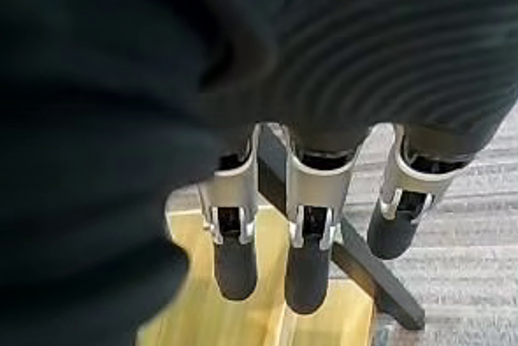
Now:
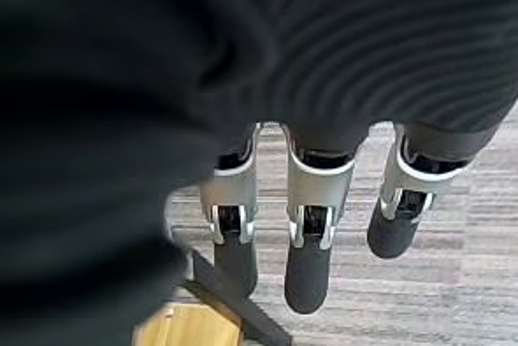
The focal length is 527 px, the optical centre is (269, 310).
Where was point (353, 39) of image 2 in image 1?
on the gripper
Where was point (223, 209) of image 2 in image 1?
on the gripper
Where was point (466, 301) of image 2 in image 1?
out of view
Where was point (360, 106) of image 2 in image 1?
on the gripper
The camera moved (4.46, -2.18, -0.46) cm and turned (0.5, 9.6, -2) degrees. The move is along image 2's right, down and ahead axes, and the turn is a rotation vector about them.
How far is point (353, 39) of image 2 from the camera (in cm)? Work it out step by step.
Match in image 1: it moves with the camera, so can't triangulate
Depth by eye ≈ 5.8 cm
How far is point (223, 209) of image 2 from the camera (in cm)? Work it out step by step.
Match in image 1: it moves with the camera, so can't triangulate
Depth by eye ≈ 12.8 cm
